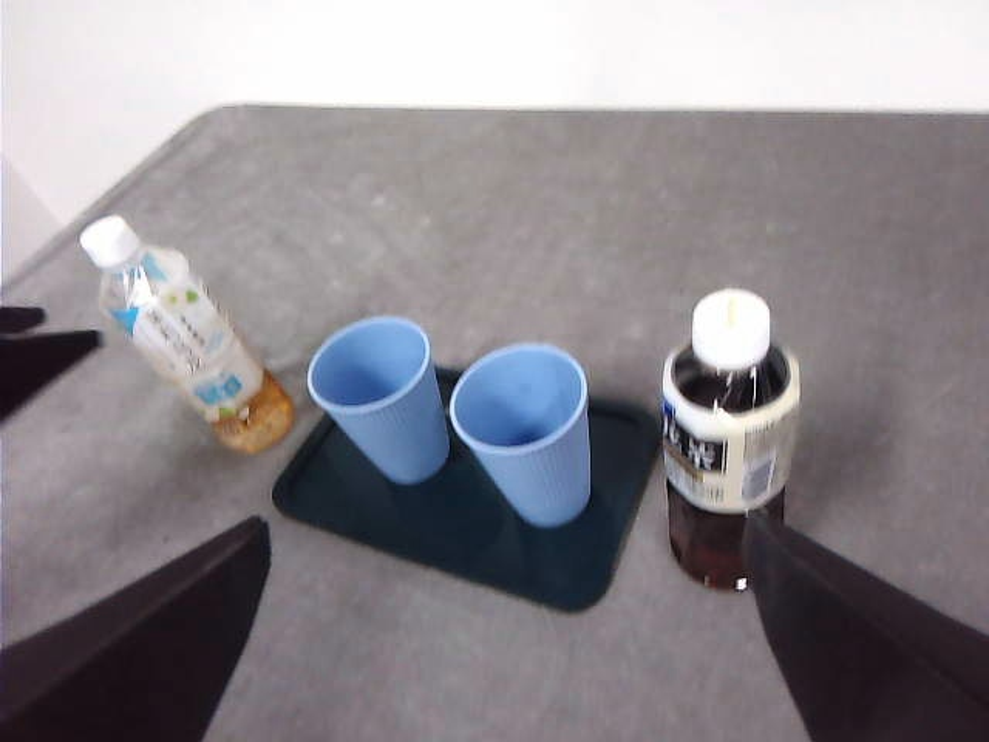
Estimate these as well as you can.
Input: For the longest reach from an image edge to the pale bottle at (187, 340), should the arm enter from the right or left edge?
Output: Right.
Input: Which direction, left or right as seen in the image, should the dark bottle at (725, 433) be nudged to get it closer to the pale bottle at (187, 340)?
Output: Left.
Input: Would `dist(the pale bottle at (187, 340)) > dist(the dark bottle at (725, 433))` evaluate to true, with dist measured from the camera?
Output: Yes.
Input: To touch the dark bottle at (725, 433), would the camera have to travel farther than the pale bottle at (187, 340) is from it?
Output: No.
